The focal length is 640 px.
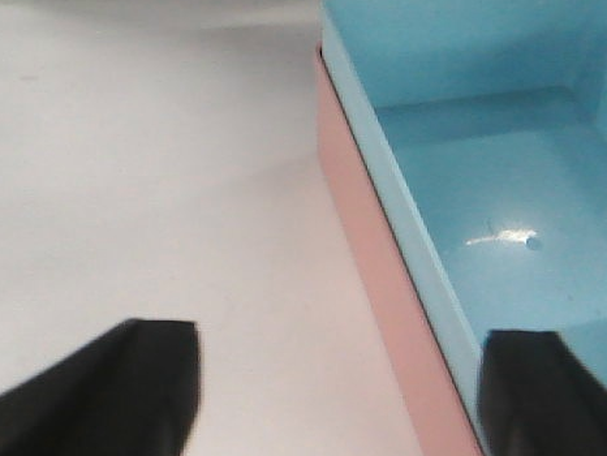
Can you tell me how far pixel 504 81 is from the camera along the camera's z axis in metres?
0.517

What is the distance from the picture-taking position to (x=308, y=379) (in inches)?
15.50

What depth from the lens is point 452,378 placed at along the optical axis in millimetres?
297

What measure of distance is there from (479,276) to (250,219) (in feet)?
0.545

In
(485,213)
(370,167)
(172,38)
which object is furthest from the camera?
(172,38)

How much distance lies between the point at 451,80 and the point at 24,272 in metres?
0.338

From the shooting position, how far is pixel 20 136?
490 millimetres

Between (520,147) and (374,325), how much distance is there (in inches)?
7.77

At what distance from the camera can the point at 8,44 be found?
1.791 ft

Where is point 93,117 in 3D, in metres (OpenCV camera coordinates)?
(-0.162, -0.085, 0.508)

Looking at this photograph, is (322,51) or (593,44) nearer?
(322,51)

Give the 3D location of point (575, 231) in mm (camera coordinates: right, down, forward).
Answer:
(198, 2, 464)

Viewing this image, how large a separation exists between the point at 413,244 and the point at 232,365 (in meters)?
0.147

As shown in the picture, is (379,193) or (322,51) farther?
(322,51)

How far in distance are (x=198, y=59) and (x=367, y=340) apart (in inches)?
11.59

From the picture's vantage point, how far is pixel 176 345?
10.4 cm

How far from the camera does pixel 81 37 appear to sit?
56.0cm

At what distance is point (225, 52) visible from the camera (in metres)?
0.571

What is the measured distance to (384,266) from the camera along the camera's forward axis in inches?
14.58

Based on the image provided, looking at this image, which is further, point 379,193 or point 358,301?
point 358,301

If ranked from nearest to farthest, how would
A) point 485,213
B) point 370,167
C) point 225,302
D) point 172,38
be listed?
point 370,167, point 225,302, point 485,213, point 172,38

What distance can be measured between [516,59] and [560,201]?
11.7 centimetres

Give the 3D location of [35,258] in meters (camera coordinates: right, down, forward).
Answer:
(-0.174, 0.020, 0.428)
